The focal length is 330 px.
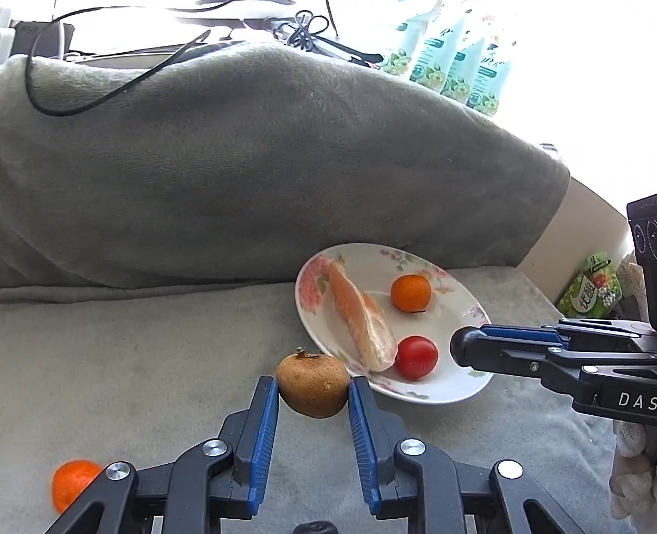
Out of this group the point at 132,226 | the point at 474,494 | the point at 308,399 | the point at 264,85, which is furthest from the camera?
the point at 132,226

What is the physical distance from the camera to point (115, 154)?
0.15 meters

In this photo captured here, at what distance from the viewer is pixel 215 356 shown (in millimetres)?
209

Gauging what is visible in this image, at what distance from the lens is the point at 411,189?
29.1cm

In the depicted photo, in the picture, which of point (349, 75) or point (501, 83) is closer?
point (349, 75)

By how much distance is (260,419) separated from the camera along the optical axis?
0.09 metres

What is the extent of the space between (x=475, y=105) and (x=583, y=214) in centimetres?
29.6

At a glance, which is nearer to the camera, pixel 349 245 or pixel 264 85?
pixel 264 85

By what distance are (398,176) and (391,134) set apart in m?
0.04

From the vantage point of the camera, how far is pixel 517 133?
0.31m

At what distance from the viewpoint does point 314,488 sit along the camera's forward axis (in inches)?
5.96

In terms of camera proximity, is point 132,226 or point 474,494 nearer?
point 474,494

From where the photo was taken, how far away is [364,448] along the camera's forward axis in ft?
0.26

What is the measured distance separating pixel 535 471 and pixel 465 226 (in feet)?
0.89

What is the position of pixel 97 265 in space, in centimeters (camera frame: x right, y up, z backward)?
(-17.8, 0.6, -20.6)

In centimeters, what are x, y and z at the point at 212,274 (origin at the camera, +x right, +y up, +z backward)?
(-9.5, -0.5, -25.5)

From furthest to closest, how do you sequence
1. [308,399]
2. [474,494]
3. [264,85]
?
1. [264,85]
2. [308,399]
3. [474,494]

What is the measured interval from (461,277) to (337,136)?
0.25m

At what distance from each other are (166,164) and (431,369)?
0.23 metres

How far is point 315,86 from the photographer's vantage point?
0.19 meters

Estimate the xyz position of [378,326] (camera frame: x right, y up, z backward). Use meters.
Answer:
(0.034, -0.040, -0.215)

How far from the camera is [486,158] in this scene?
29.7cm

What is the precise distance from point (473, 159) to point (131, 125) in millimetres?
296
